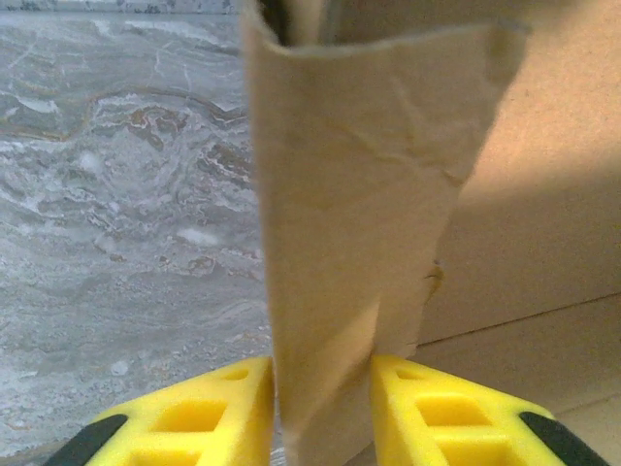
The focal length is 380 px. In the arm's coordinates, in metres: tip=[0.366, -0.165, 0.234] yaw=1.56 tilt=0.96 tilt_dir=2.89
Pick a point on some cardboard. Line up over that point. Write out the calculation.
Cardboard: pixel (370, 131)
Where the gripper would land: (320, 376)
Offset right in the image ≈ -0.010 m (measured in the arm's xy plane; from this camera angle, the point appears right of the landing spot)
Offset up in the image ≈ 0.028 m
Image right, in the arm's axes = (cos(yaw), sin(yaw)) = (cos(1.56), sin(1.56)) = (0.011, 1.000)
Image up, in the arm's axes = (-sin(yaw), cos(yaw)) = (-1.000, 0.011)
Move = offset right × image right + offset up × image up = -0.010 × (0.011, 1.000) + 0.028 × (-1.000, 0.011) = (-0.028, -0.010) m
New position = tip + move = (0.366, -0.165) + (-0.028, -0.010) = (0.338, -0.175) m
Length of the move = √((-0.028)² + (-0.010)²) = 0.030 m
Lined up to begin with (within 0.02 m)? 0.030 ≥ 0.02, so no
